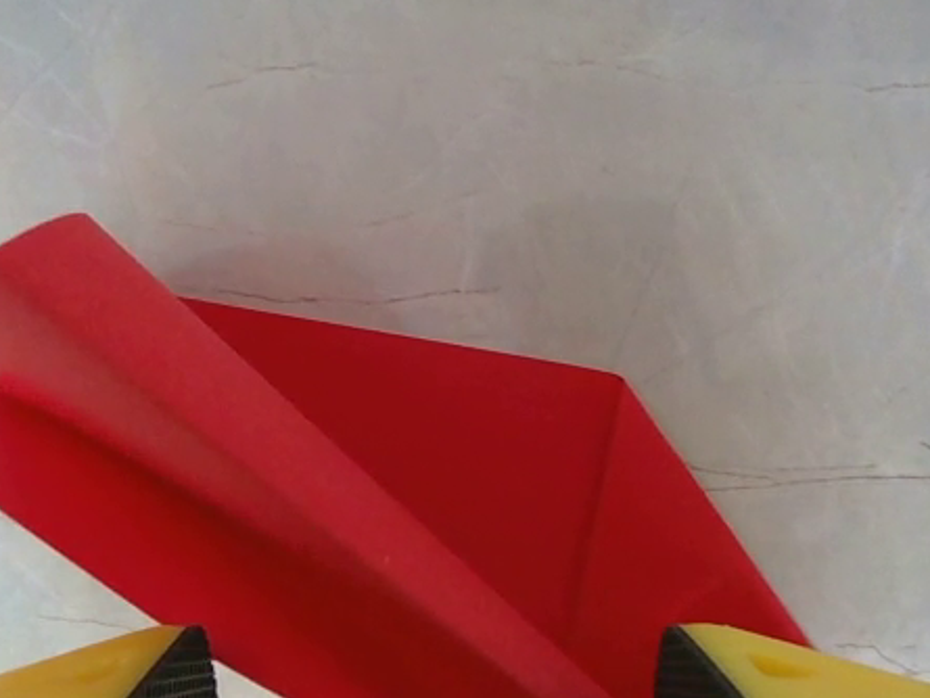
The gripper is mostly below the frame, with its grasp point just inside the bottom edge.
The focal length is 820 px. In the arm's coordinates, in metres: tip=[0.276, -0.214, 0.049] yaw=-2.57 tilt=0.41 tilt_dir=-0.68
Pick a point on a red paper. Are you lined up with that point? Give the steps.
Red paper: pixel (444, 544)
Spot straight below the gripper: (456, 581)
Error right in the picture ≈ -0.003 m
Error up in the picture ≈ 0.005 m
Picture right, in the arm's axes = (cos(yaw), sin(yaw)) = (cos(-2.57), sin(-2.57)) = (-0.841, -0.541)
Picture up, in the arm's axes = (-sin(yaw), cos(yaw)) = (0.541, -0.841)
Move = error right * picture right + error up * picture up = -0.003 * (-0.841, -0.541) + 0.005 * (0.541, -0.841) = (0.005, -0.003) m
Goal = tip + move = (0.276, -0.214) + (0.005, -0.003) = (0.281, -0.217) m
Distance to move = sqrt(0.005^2 + (-0.003)^2) = 0.006 m
Lined up (within 0.02 m)? 0.006 < 0.02, so yes
